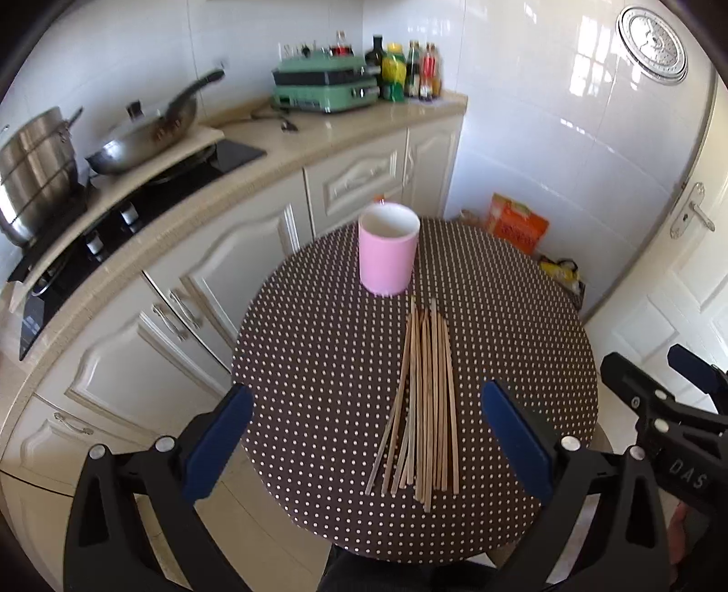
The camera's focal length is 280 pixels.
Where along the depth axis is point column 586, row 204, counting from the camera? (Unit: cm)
about 85.1 cm
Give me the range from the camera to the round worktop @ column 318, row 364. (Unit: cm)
about 40.4 cm
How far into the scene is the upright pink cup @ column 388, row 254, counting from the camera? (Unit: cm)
about 41.4 cm
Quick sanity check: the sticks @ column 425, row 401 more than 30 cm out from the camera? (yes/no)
yes
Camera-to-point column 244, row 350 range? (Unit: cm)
about 41.3 cm
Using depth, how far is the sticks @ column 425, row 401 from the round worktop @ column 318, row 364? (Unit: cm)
about 16.4 cm
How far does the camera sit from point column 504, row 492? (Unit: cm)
about 28.9 cm
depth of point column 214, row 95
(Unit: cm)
about 68.5 cm
